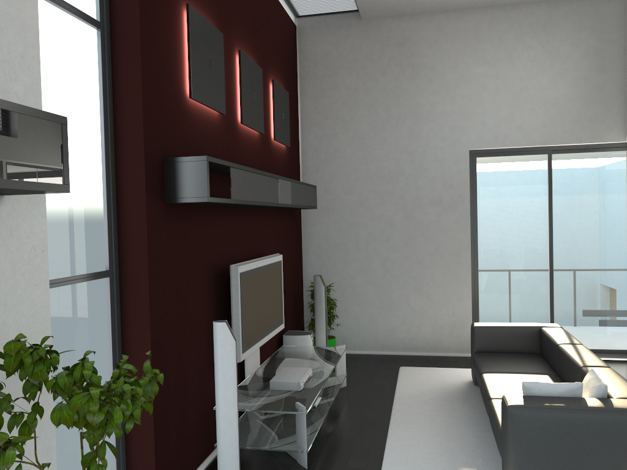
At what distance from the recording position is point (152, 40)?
348cm

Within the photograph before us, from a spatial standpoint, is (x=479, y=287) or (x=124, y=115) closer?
(x=124, y=115)

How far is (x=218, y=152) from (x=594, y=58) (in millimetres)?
4984

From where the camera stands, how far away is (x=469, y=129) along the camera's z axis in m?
7.02

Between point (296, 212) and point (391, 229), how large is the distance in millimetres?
1291

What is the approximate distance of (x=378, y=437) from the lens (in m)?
4.56

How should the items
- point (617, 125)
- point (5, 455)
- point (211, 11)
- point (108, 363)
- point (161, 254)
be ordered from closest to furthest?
point (5, 455) → point (108, 363) → point (161, 254) → point (211, 11) → point (617, 125)

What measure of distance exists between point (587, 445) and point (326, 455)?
1.88m

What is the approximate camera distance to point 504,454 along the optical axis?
3.43 metres

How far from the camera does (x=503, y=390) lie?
4.49 meters

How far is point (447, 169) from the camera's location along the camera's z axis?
709 cm

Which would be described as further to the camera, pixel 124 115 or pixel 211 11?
pixel 211 11

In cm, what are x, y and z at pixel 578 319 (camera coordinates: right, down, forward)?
(339, 108, 695)

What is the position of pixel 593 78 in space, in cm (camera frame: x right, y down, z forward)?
(346, -194, 670)

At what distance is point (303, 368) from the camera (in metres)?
4.92

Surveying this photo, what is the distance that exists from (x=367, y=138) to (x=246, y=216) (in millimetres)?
2726

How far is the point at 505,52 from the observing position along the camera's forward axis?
272 inches

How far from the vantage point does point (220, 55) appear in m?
4.49

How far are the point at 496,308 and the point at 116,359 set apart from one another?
522cm

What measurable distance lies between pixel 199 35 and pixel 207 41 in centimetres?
15

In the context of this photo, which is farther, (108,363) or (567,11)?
(567,11)

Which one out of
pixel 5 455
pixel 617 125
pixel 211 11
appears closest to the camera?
pixel 5 455

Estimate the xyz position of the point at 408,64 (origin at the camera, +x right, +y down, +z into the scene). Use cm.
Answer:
(125, -224, 715)
